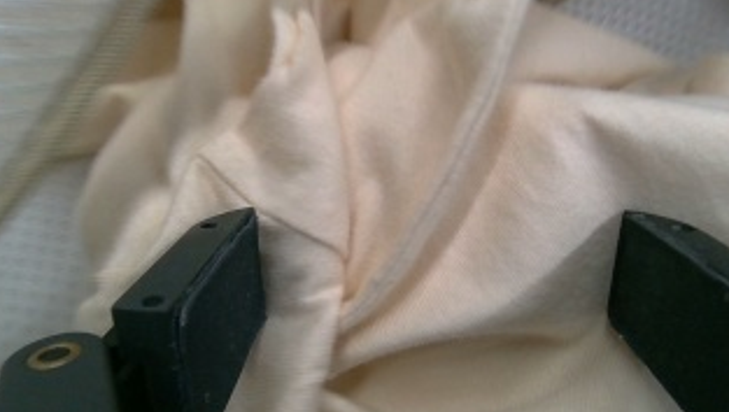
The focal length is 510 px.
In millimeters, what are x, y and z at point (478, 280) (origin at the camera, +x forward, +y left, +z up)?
(96, -22, -14)

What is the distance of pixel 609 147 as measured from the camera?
97mm

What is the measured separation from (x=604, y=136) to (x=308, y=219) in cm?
6.0

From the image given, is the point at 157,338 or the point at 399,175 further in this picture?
the point at 399,175

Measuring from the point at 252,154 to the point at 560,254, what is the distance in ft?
0.21

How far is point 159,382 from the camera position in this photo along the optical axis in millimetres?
69

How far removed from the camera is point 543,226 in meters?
0.10

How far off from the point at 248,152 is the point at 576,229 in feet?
0.22

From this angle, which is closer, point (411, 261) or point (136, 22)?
point (411, 261)

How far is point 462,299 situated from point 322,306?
0.03m

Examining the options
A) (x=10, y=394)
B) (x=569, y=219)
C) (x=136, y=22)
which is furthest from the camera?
(x=136, y=22)

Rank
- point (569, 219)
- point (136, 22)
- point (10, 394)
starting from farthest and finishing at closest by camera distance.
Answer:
point (136, 22) > point (569, 219) > point (10, 394)

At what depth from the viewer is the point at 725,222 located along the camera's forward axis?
9.2cm

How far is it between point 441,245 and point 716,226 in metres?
0.05

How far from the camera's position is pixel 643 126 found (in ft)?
0.31

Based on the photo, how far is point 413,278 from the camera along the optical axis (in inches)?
3.86

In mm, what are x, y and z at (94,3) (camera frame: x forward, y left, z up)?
(166, 85, 64)

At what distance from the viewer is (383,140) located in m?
0.11

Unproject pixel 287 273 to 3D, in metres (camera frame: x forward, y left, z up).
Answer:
(0.102, 0.015, -0.014)

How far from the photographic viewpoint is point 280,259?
10.2 cm

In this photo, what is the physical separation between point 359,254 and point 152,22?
11.6cm

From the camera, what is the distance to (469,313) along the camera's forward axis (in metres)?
0.09
